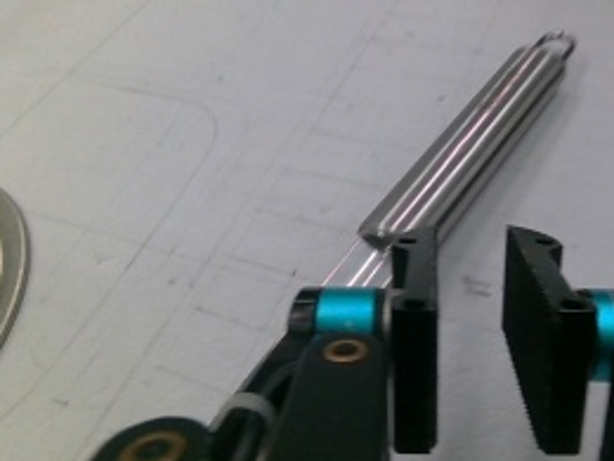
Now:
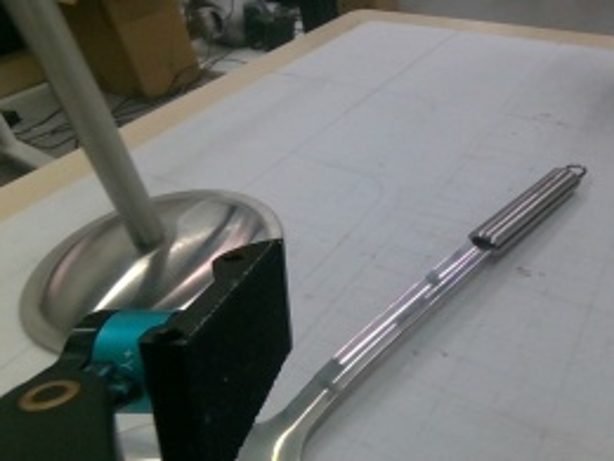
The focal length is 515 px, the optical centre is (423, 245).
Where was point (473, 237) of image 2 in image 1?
[367, 235]
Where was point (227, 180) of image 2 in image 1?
out of view
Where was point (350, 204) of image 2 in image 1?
[159, 169]
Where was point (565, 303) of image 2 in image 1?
hidden
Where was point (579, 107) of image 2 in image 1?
out of view
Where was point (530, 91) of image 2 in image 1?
out of view
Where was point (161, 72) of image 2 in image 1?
out of view
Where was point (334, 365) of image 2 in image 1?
out of view
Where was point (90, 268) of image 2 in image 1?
out of view
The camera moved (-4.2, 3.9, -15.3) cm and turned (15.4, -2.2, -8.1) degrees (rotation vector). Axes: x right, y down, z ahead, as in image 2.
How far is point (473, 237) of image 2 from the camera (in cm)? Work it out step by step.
In image 1: (367, 235)
Lens distortion: small
Corrected for the turn = (367, 235) rotated by (-15.4, 2.2, 8.1) degrees = (378, 369)
Shift in y = 369 - 237 = 132 px
Pixels from centre = 369 - 245 = 124 px
Depth = (focal length · move down - pixels from centre · move ahead) / shift = (515 · 3.9 - 124 · (-15.3)) / 132 = (2008.5 - (-1897.2)) / 132 = 3905.7 / 132 = 29.6 cm
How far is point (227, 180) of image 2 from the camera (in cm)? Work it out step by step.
In image 1: out of view, so can't triangulate
Estimated depth ≈ 38.3 cm
